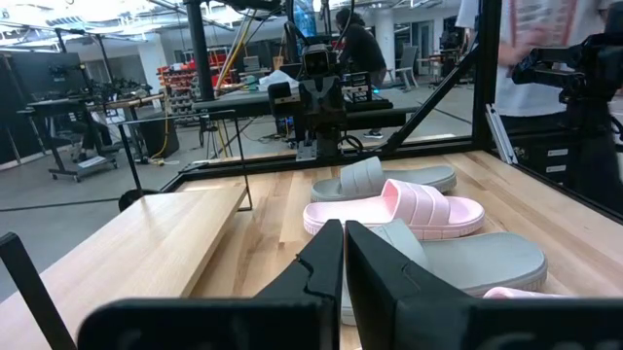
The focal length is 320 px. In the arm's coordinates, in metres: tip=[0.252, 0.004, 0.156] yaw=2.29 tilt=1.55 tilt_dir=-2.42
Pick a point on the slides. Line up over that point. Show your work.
Slides: pixel (409, 206)
Going straight down, the gripper lands: below the picture
Offset right in the picture ≈ 0.110 m
Offset up in the picture ≈ 0.329 m
Picture right, in the arm's axes = (cos(yaw), sin(yaw)) = (cos(2.29), sin(2.29)) = (-0.659, 0.752)
Picture up, in the arm's axes = (-sin(yaw), cos(yaw)) = (-0.752, -0.659)
Move = offset right * picture right + offset up * picture up = 0.110 * (-0.659, 0.752) + 0.329 * (-0.752, -0.659) = (-0.320, -0.134) m
Goal = tip + move = (0.252, 0.004) + (-0.320, -0.134) = (-0.068, -0.130) m
Length of the move = sqrt((-0.320)^2 + (-0.134)^2) = 0.347 m
Lined up to begin with (within 0.02 m)? 0.347 >= 0.02, so no
